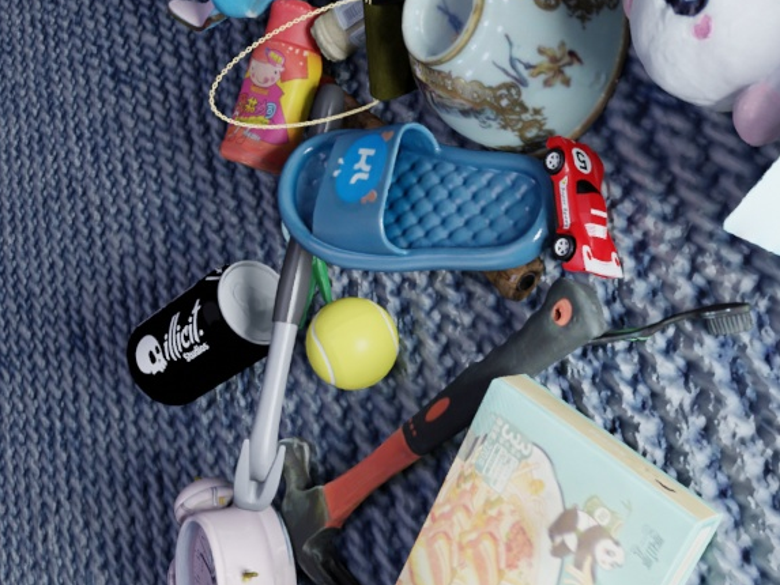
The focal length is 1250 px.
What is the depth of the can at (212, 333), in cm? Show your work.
Opposite edges: (128, 372), (278, 281)
Real span ≈ 14.3 cm
Apparent span = √((278 − 128)² + (372 − 281)²) = 175 px
Distance from the camera = focal length × real span ÷ apparent span = 1250 × 14.3 ÷ 175 = 102.1 cm
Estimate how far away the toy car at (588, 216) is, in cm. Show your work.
Opposite edges: (564, 137), (590, 274)
Real span ≈ 8.5 cm
Apparent span = √((590 − 564)² + (274 − 137)²) = 139 px
Distance from the camera = focal length × real span ÷ apparent span = 1250 × 8.5 ÷ 139 = 76.4 cm
